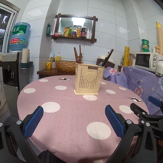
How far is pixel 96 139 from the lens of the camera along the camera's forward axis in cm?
14.7

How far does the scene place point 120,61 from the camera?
1.353 metres

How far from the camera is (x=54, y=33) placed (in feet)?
3.718

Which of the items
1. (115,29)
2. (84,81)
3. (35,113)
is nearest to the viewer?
(35,113)

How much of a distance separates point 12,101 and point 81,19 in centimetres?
175.6

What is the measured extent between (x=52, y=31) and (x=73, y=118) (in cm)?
142.5

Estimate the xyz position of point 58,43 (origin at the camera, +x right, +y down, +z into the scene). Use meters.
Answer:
(-0.388, -0.668, 1.206)

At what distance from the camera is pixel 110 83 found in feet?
2.277

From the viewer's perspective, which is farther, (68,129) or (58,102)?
(58,102)

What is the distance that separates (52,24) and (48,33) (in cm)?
31.1

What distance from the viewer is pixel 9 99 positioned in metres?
0.686

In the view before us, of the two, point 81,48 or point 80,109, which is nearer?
point 80,109

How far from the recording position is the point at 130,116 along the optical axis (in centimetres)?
23.8

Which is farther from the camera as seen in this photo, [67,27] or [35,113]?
[67,27]

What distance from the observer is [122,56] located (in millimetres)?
1326

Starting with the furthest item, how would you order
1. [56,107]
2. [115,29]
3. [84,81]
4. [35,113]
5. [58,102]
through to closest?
[115,29] > [84,81] > [58,102] > [56,107] > [35,113]

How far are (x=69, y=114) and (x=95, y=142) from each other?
0.411ft

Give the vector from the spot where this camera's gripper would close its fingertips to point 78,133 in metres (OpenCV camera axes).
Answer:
(0.007, 0.092, 0.033)

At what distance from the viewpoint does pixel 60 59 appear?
1237mm

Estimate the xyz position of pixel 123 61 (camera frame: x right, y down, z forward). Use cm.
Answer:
(74.7, -34.4, 117.1)

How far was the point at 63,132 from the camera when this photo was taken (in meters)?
0.159

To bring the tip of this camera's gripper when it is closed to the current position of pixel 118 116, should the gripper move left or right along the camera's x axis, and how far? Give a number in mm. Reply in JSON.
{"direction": "right", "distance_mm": 59}

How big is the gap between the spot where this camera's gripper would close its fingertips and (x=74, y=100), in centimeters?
20.3

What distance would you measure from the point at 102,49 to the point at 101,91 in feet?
3.521

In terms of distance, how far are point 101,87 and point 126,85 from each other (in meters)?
0.652

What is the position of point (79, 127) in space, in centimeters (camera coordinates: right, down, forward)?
(-0.3, 12.5, 18.5)

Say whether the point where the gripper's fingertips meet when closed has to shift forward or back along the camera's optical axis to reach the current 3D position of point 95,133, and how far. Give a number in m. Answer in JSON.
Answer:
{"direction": "forward", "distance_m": 0.038}
